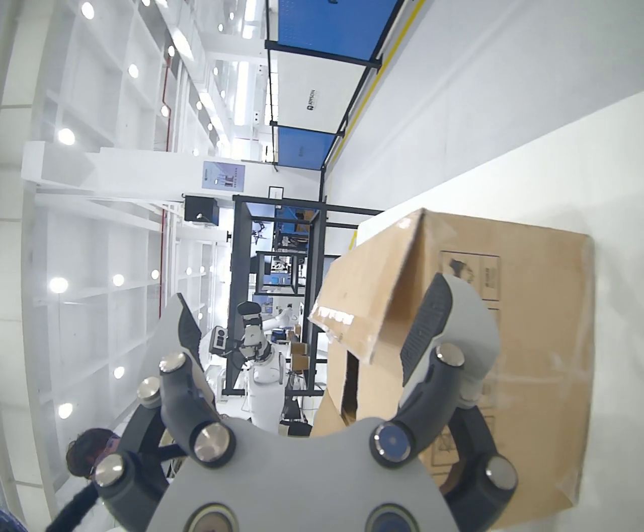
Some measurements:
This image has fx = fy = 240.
Who's closer to the camera, the spot at (516,411) or the spot at (437,366)?
=> The spot at (437,366)
From the camera, how far is the spot at (564,414)? Report lengths in inches.
=> Approx. 7.1 inches
How distant is the spot at (564,414) from the spot at (540,84)? Report lengths in inches.
=> Approx. 46.7 inches
I'm trying to tell which is farther from the camera, the spot at (540,84) or the spot at (459,80).
=> The spot at (459,80)
what is distance of the spot at (544,438) to the camera
Report lengths in inches.
=> Approx. 7.1 inches
For this image, determine the depth of the spot at (532,463). Report lengths in inches.
=> Approx. 7.0 inches
Length of the straight line joining the spot at (459,80) and the spot at (437,366)? Report lengths in inches.
=> Approx. 68.6 inches
How distant is the spot at (532,463) from the spot at (516,411)? Report lengths in inches.
=> Approx. 1.9 inches
